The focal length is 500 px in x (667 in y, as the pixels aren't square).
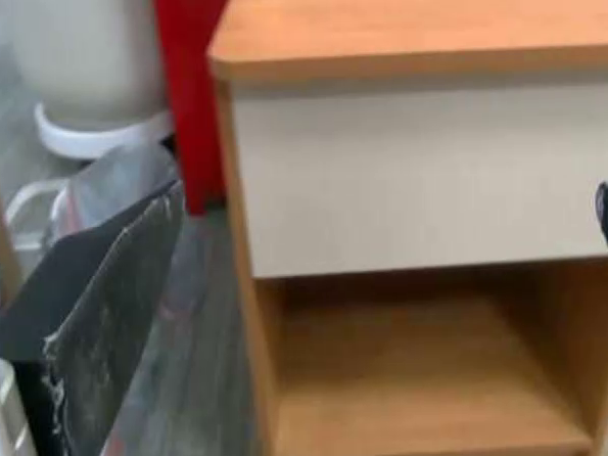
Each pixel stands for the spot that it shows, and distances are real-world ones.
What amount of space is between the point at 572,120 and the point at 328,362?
39.1 centimetres

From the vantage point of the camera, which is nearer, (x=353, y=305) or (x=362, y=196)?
(x=362, y=196)

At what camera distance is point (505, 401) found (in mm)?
604

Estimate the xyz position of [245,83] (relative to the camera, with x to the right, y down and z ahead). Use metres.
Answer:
(-0.042, -0.080, 0.365)

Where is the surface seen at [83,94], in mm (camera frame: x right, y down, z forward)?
(-426, -195, 989)

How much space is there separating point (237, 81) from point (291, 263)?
141 mm

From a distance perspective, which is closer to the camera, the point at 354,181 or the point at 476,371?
the point at 354,181

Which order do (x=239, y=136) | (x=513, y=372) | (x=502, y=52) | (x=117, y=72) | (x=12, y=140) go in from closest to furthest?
(x=502, y=52) < (x=239, y=136) < (x=513, y=372) < (x=117, y=72) < (x=12, y=140)

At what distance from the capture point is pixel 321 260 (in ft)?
1.459

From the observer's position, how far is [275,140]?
0.390m

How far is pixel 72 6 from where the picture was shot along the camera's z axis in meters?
0.897

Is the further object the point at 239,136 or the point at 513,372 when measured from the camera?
the point at 513,372

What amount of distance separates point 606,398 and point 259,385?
374mm

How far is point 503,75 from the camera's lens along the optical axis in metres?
0.355

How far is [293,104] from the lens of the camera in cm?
37.4

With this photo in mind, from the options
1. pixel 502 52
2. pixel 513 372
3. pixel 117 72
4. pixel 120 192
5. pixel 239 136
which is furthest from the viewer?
pixel 117 72

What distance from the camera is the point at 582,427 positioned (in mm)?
569

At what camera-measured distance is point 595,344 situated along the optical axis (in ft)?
1.781

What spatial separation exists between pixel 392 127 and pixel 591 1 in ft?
0.600

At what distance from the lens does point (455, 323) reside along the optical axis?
68.8 cm

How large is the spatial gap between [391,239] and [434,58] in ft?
0.443

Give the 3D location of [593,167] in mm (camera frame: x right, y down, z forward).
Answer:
(236, -37, 390)

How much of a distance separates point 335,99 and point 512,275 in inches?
19.09
